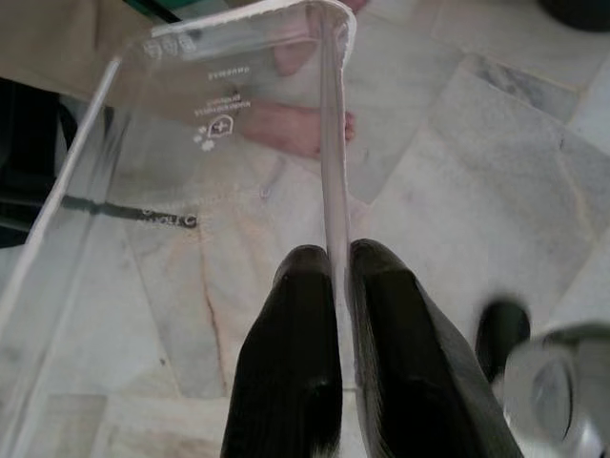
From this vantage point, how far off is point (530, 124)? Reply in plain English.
Point (530, 124) sits 651 mm from the camera.

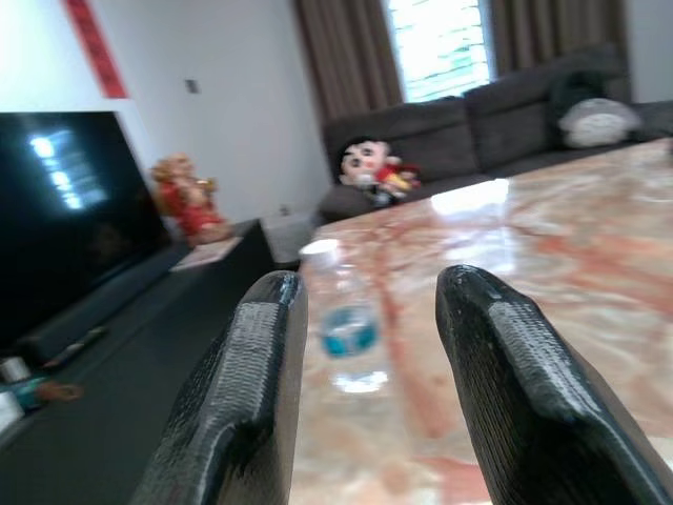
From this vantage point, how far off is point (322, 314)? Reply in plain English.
Point (322, 314) sits 362 mm from the camera.

